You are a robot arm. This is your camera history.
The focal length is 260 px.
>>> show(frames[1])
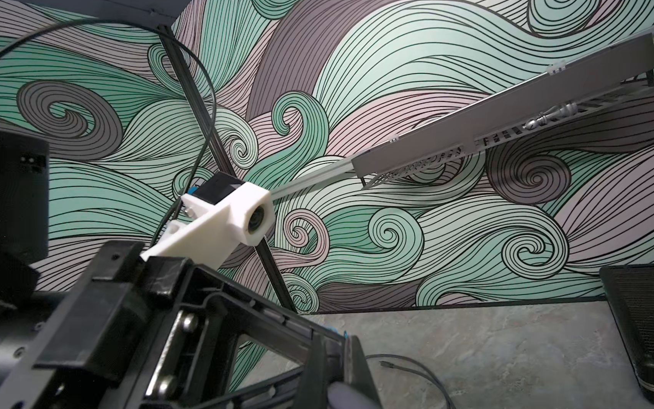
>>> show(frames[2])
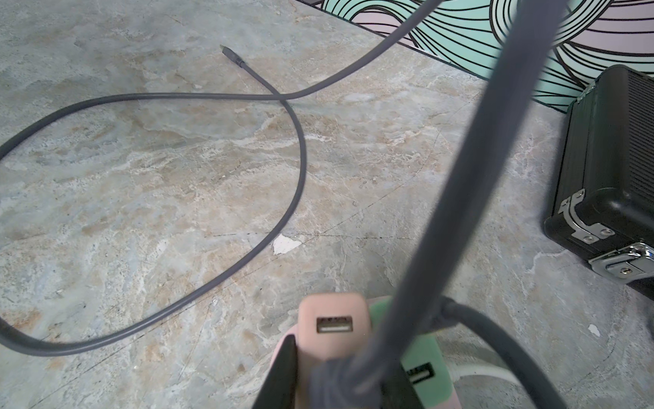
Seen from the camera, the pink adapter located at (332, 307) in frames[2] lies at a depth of 8.9 centimeters.
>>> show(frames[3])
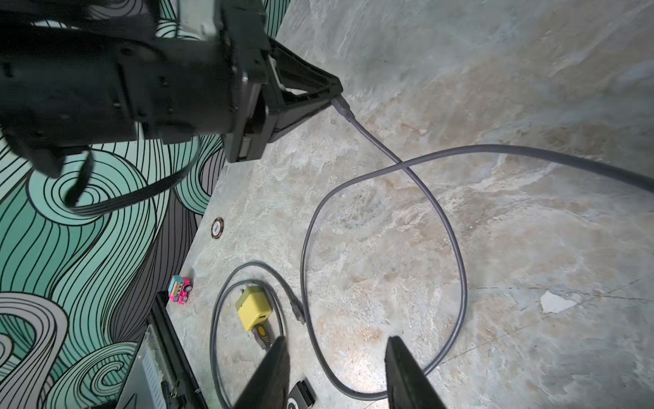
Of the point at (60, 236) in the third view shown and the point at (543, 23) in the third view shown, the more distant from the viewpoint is the point at (60, 236) in the third view shown.
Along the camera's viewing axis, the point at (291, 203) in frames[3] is 40.3 centimeters out.
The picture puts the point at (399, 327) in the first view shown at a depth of 62.1 centimeters.
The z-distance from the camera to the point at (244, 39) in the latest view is 15.5 centimeters.
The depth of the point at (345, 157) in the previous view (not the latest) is 26.0 centimeters.
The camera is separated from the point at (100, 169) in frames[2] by 22.0 centimeters.
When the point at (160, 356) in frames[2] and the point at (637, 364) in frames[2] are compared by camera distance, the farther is the point at (637, 364) in frames[2].
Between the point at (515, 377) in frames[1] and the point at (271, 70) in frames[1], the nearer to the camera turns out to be the point at (515, 377) in frames[1].
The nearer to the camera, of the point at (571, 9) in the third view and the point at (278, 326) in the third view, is the point at (571, 9) in the third view.
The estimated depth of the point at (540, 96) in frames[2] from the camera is 35.7 centimeters.
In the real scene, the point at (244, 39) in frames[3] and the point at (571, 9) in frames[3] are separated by 29.7 centimeters, point to point.
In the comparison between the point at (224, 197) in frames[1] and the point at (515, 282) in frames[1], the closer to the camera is the point at (224, 197) in frames[1].
